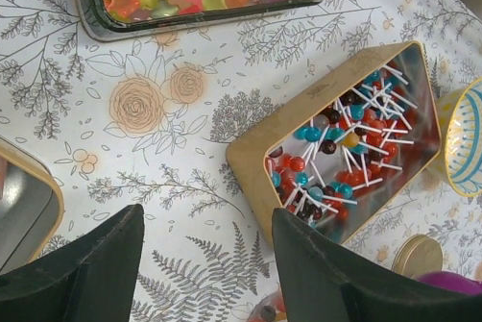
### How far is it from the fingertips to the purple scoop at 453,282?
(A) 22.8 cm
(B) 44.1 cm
A

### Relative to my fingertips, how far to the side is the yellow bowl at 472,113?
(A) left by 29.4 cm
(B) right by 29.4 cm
B

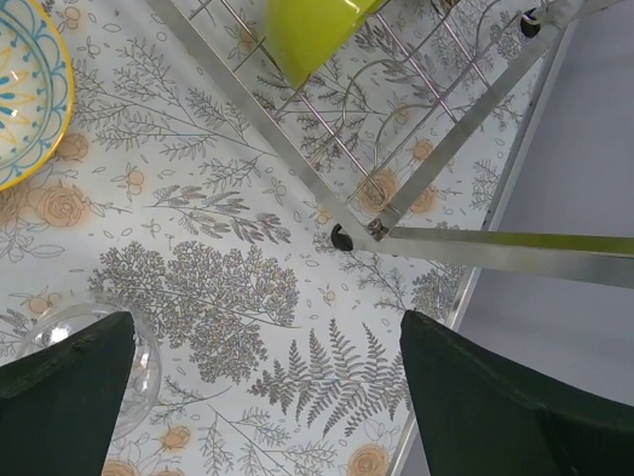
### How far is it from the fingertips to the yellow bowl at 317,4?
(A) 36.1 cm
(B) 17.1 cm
B

